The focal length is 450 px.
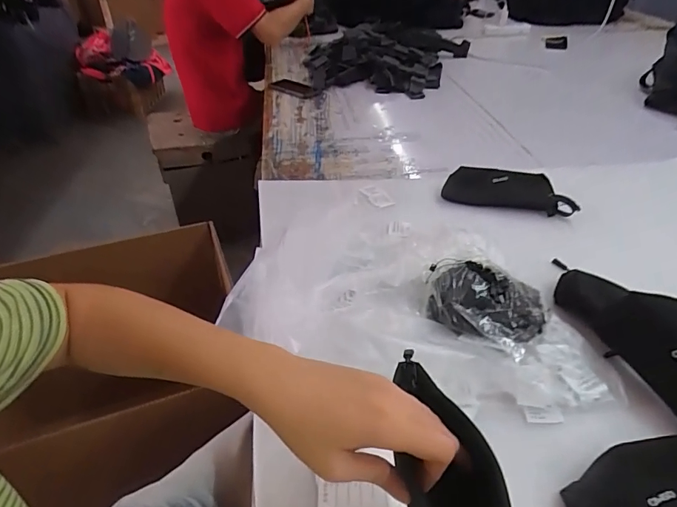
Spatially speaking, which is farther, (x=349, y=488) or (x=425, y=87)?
(x=425, y=87)

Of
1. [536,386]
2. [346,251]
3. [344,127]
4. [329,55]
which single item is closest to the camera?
[536,386]

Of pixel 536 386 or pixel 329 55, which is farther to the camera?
pixel 329 55

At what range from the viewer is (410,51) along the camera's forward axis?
1580 millimetres

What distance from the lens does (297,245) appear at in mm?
605

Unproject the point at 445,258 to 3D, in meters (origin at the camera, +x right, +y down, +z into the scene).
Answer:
(0.149, 0.007, 0.629)

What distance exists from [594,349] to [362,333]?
0.297 m

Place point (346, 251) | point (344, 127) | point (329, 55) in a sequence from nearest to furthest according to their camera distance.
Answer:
point (346, 251), point (344, 127), point (329, 55)

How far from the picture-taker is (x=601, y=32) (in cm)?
155.8

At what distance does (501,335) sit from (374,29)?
4.673 ft

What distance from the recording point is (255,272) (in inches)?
22.59

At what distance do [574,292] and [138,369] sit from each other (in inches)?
21.98

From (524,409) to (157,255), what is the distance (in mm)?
920

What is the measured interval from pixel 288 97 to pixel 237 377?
1205 millimetres

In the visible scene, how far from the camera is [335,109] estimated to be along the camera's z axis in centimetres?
126.3

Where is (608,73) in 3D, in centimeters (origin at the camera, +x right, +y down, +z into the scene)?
(81.3, -54.4, 137.3)

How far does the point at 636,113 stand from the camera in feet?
4.142

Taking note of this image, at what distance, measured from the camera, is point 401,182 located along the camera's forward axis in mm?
912

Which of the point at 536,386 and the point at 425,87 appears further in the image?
the point at 425,87

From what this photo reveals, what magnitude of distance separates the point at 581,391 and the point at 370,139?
752 mm

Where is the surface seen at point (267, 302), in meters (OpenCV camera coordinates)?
(-0.089, 0.061, 0.552)

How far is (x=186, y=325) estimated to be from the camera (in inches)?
13.53

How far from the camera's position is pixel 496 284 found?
1.882 feet
